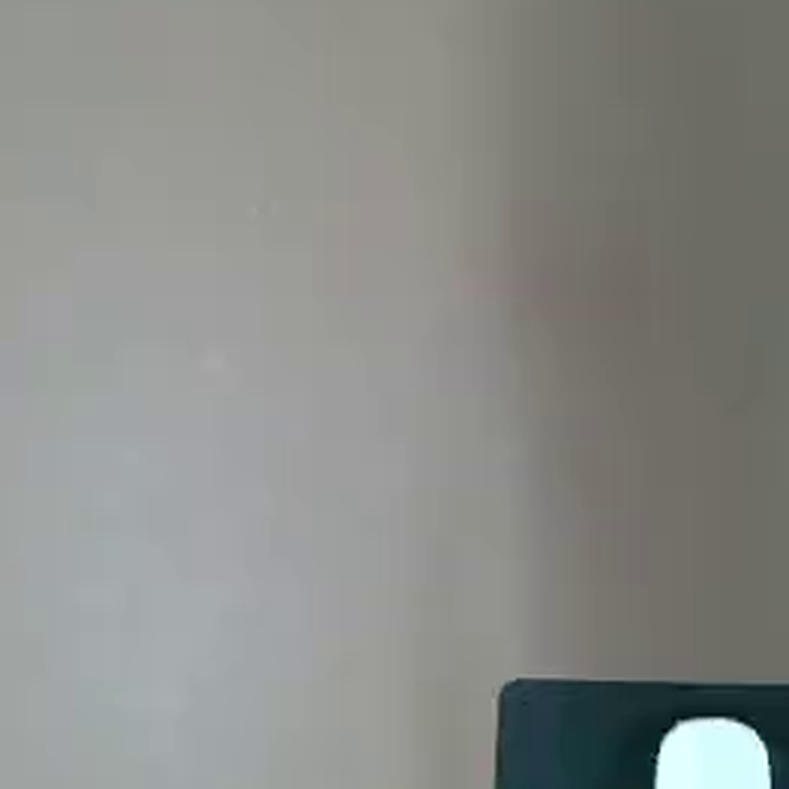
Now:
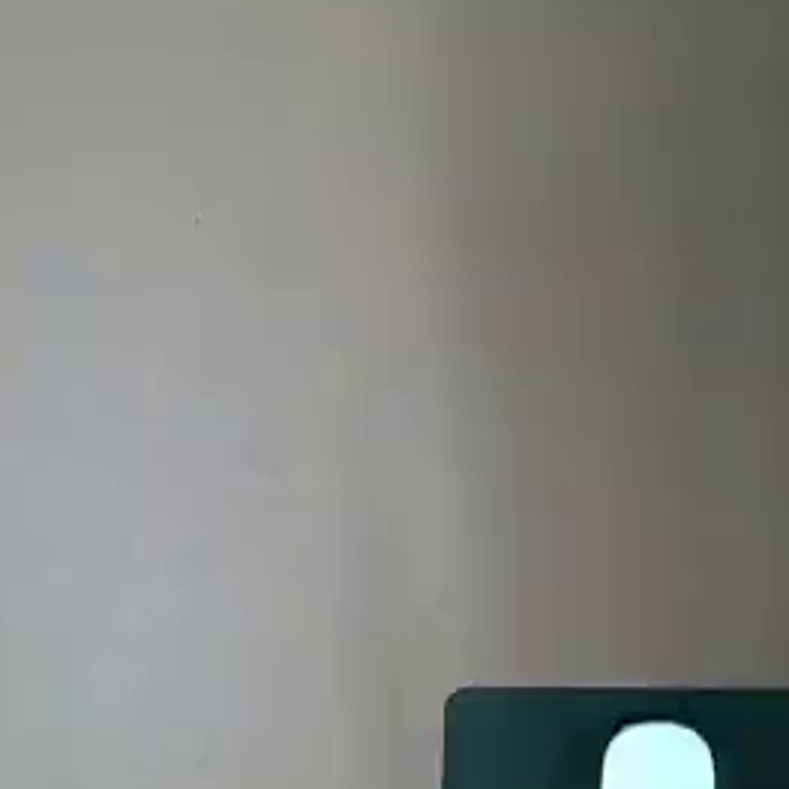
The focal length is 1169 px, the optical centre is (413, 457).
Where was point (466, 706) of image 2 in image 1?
[518, 698]
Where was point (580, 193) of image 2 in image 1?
[638, 187]
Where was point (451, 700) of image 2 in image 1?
[503, 692]
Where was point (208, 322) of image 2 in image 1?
[271, 311]
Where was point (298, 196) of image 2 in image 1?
[362, 188]
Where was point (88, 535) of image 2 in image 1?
[150, 520]
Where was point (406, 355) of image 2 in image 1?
[465, 346]
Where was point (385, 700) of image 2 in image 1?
[439, 691]
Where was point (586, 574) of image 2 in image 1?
[641, 567]
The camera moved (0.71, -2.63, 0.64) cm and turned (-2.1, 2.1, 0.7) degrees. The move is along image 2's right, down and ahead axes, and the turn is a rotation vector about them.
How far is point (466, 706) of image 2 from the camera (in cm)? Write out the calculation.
Match in image 1: (518, 698)
Lens distortion: small
Without the rotation = (518, 698) rotated by (2.1, -2.1, -0.7) degrees = (477, 652)
Shift in y = 652 - 706 = -54 px
Pixels from centre = 652 - 457 = 195 px
Depth = (focal length * move down - pixels from centre * move ahead) / shift = (1169 * (-2.63) - 195 * 0.64) / (-54) = (-3074.47 - 124.8) / (-54) = -3199.27 / (-54) = 59.2 cm
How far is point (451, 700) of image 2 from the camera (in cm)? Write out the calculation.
Match in image 1: (503, 692)
Lens distortion: small
Without the rotation = (503, 692) rotated by (2.1, -2.1, -0.7) degrees = (462, 646)
Shift in y = 646 - 700 = -54 px
Pixels from centre = 646 - 457 = 189 px
Depth = (focal length * move down - pixels from centre * move ahead) / shift = (1169 * (-2.63) - 189 * 0.64) / (-54) = (-3074.47 - 120.96) / (-54) = -3195.43 / (-54) = 59.2 cm
